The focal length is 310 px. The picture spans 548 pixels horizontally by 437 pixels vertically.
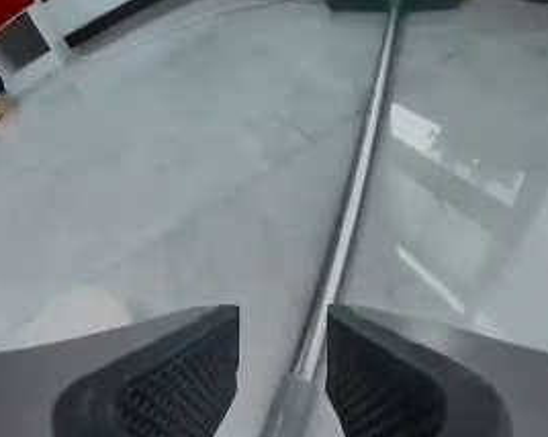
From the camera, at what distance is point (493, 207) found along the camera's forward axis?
0.622ft

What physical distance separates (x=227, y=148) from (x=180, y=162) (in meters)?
0.059

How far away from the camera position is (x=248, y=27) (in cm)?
59.7

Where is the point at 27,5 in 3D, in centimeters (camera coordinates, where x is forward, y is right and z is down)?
(95.8, -113.2, -89.3)

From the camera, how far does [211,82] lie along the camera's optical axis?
1.505 feet

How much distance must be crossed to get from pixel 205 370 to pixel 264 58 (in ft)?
1.561

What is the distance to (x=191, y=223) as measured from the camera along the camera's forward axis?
0.277 m

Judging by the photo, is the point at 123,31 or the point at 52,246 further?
the point at 123,31

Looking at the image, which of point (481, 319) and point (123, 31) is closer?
point (481, 319)

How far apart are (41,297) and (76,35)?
79.17 inches

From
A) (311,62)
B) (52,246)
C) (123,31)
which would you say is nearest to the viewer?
(52,246)

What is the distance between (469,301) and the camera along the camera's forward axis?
164 mm

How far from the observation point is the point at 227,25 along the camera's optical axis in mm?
658

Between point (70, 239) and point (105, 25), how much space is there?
1945mm

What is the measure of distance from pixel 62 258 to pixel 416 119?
1.283 feet

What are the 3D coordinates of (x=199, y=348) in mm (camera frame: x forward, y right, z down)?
(90, -22, 39)

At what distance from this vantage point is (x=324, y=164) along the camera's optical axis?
0.269 metres

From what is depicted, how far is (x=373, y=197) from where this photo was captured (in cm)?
23.1

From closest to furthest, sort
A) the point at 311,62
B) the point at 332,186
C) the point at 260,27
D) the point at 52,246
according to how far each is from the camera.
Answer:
the point at 332,186 → the point at 52,246 → the point at 311,62 → the point at 260,27

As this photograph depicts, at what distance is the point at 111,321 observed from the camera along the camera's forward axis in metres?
0.191

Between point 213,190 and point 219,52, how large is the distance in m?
0.395

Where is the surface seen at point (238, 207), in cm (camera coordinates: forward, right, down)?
(27.1, -3.1, -0.9)

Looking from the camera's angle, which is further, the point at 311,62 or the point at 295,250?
the point at 311,62
